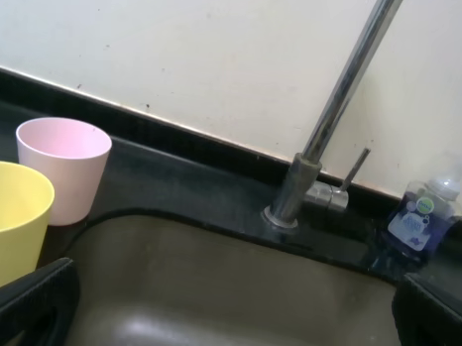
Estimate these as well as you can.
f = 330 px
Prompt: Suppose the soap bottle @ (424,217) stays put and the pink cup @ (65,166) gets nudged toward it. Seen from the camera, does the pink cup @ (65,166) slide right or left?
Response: right

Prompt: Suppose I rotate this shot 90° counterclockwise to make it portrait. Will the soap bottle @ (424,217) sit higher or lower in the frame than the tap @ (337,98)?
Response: higher

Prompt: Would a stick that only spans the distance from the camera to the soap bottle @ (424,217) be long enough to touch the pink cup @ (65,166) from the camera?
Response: yes

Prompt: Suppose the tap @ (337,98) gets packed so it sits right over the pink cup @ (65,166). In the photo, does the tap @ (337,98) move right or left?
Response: left

